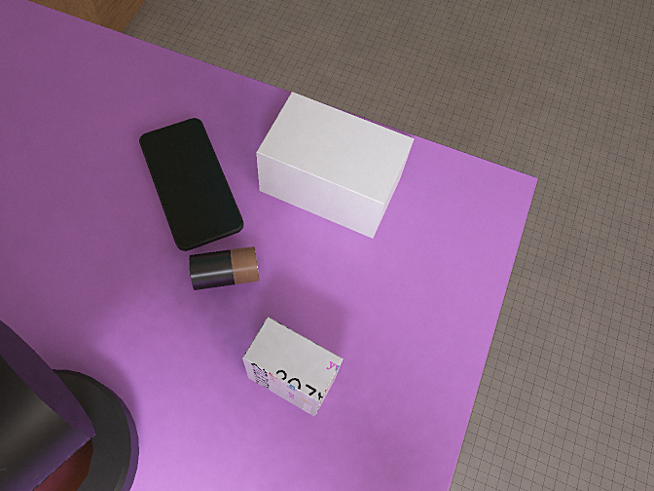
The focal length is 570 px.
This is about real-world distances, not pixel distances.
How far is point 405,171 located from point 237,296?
218 millimetres

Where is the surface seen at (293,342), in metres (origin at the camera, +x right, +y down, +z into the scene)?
(-0.026, 0.074, 0.439)

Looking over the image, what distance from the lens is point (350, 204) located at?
1.727 feet

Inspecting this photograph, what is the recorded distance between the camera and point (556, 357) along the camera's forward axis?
145.9 centimetres

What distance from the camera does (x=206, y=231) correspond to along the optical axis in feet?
1.81

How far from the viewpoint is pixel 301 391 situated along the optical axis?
0.42 m

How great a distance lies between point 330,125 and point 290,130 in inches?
1.48

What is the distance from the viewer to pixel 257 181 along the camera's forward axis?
0.59 metres

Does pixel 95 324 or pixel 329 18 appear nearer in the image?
pixel 95 324

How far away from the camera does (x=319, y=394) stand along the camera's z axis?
16.71 inches

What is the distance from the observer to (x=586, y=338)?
1.49 meters

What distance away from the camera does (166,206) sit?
559 mm

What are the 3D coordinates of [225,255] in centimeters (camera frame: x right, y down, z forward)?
(-9.3, 0.9, 51.6)

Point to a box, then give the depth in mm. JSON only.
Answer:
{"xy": [291, 365], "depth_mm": 431}

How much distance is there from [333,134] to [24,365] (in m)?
0.33

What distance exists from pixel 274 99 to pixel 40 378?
40.1 cm

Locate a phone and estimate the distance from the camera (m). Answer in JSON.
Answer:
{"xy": [191, 184], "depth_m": 0.571}
